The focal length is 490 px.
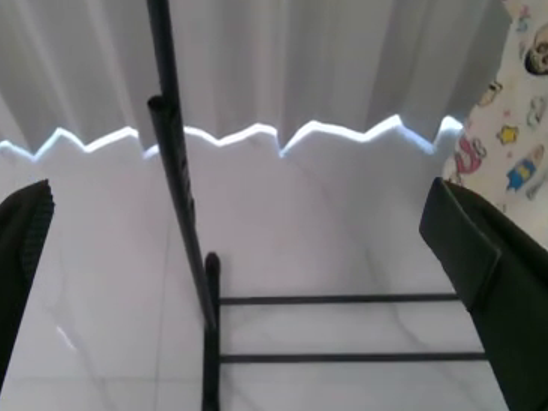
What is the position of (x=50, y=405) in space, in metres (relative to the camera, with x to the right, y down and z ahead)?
(-0.500, 0.452, 1.022)

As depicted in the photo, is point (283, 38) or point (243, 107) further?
point (243, 107)

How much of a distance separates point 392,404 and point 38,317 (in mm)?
850

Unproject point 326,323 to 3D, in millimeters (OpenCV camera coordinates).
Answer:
(121, 283, 1197)

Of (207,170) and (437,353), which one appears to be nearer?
(437,353)

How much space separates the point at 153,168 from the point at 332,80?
56.5 cm

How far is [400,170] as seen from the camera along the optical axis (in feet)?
4.788

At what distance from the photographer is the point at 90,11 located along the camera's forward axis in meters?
1.121

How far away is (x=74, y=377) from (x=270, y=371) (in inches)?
17.86

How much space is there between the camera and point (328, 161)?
1.461 meters

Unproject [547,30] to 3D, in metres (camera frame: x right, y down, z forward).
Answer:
(0.277, -0.180, 0.544)

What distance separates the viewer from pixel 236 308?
1.203 metres

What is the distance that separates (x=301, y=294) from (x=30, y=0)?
96.7 centimetres

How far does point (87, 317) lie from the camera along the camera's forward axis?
1.145 m

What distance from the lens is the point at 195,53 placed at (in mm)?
1246

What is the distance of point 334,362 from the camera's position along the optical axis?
1.142 m

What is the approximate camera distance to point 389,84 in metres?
1.411

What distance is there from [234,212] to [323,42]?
49.8cm

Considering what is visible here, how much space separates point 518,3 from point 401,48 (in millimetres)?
744

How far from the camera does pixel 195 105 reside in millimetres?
1407

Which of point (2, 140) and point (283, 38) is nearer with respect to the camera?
point (283, 38)
